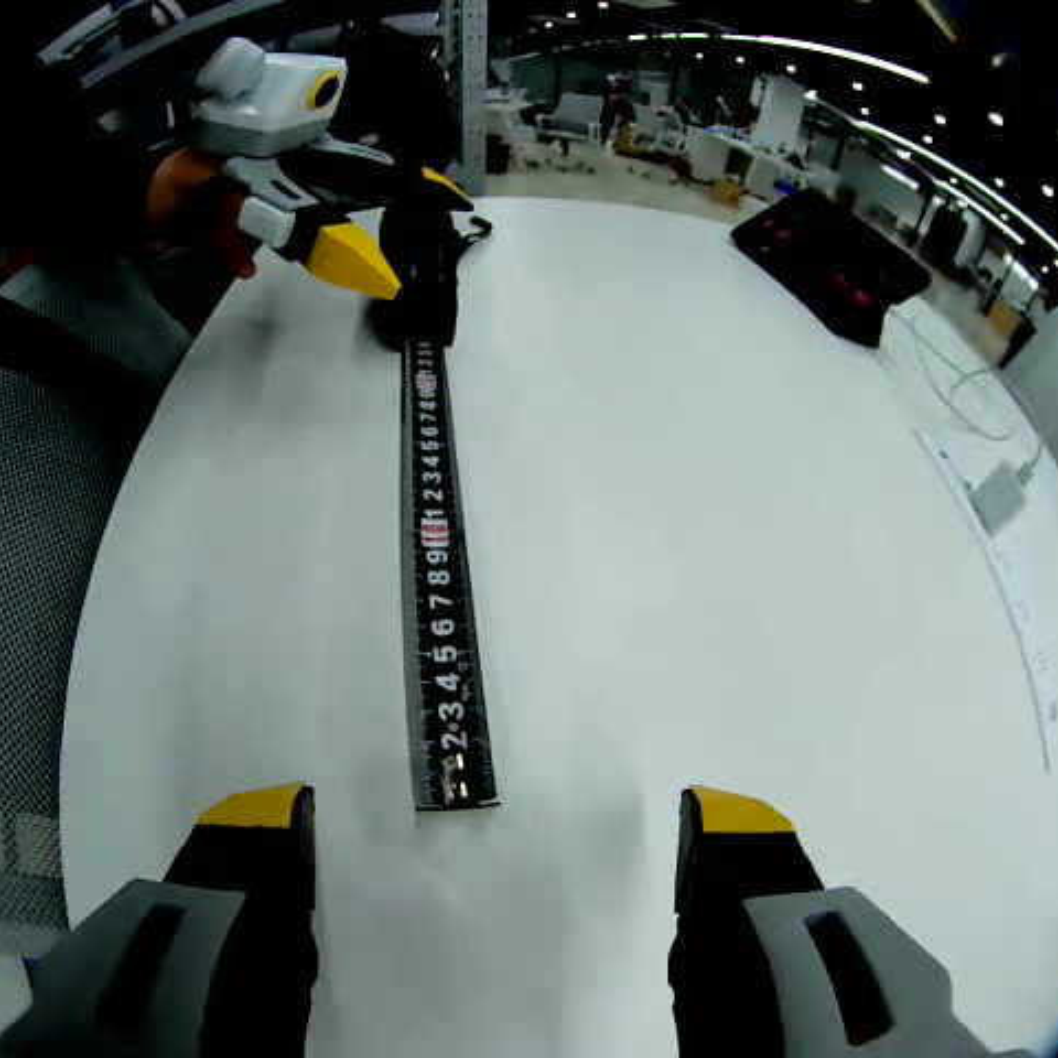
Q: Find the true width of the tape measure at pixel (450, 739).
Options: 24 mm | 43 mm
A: 24 mm
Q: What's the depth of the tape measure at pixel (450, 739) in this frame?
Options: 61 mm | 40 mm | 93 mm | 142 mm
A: 142 mm
